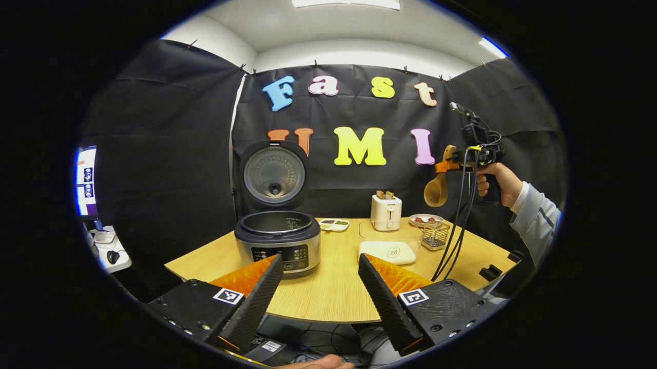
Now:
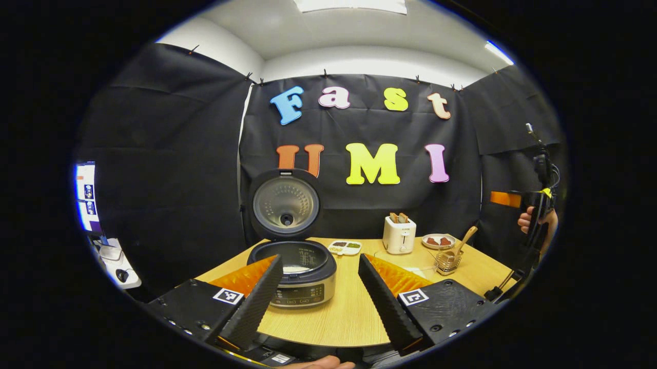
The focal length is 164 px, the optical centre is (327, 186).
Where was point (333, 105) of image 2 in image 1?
[323, 92]
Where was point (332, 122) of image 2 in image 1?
[321, 108]
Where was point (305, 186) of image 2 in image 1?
[292, 157]
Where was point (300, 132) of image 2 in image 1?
[290, 118]
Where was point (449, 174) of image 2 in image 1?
[435, 157]
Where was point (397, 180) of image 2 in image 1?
[383, 162]
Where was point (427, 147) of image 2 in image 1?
[412, 132]
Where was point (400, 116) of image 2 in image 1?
[387, 102]
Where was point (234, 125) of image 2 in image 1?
[227, 112]
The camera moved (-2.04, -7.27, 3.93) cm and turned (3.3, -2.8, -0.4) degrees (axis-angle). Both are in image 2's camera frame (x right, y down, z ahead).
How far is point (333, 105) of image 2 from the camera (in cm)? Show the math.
Match in image 1: (323, 92)
Lens distortion: too large to triangulate
Depth ≈ 95.9 cm
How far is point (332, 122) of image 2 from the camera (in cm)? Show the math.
Match in image 1: (321, 108)
Lens distortion: too large to triangulate
Depth ≈ 96.5 cm
